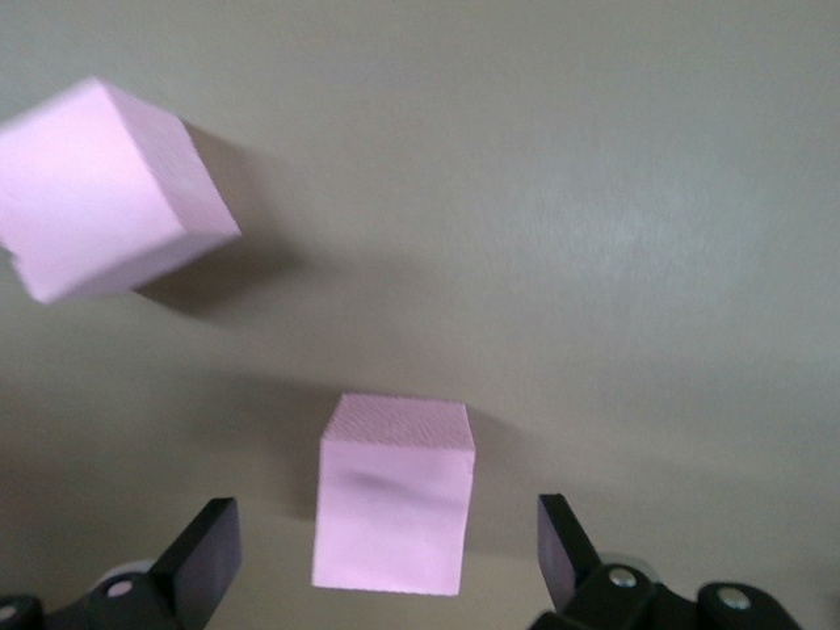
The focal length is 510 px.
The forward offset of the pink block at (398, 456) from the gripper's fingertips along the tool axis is 33 millimeters.
